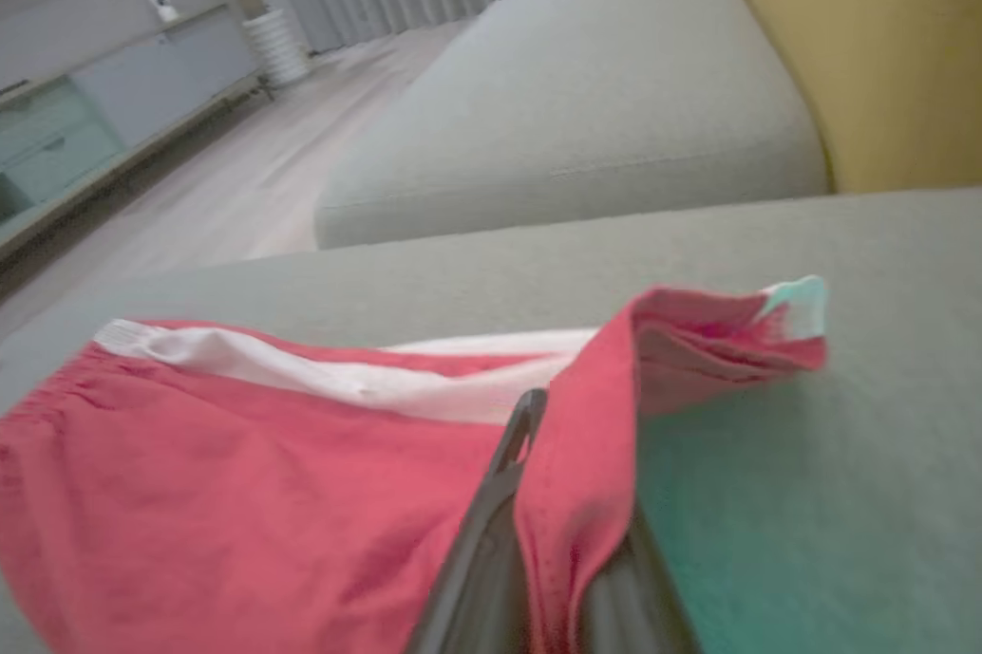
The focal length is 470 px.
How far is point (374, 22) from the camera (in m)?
3.203
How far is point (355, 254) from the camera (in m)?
0.331
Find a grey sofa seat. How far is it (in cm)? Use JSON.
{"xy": [607, 105], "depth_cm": 46.4}
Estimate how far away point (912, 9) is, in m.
0.299
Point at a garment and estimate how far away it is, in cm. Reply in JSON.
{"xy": [231, 473], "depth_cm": 16.4}
